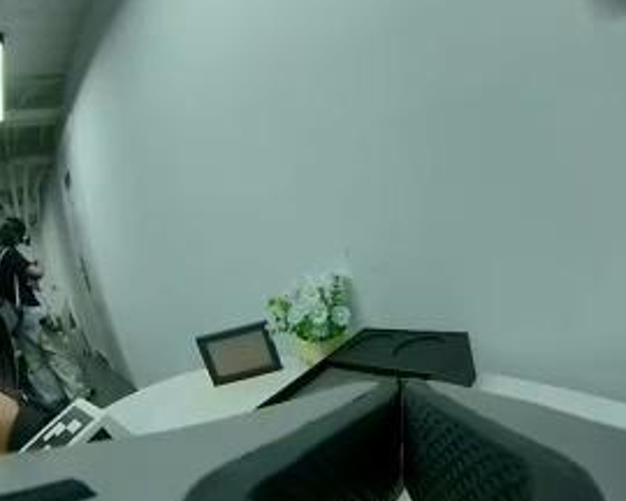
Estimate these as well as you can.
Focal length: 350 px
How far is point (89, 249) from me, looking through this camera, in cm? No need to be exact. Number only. 263
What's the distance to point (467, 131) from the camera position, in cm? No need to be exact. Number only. 44
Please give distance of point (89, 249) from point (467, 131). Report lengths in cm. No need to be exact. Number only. 293
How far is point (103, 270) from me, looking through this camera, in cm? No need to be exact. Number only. 234
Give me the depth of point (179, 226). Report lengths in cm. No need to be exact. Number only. 120
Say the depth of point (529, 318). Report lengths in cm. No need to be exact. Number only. 44
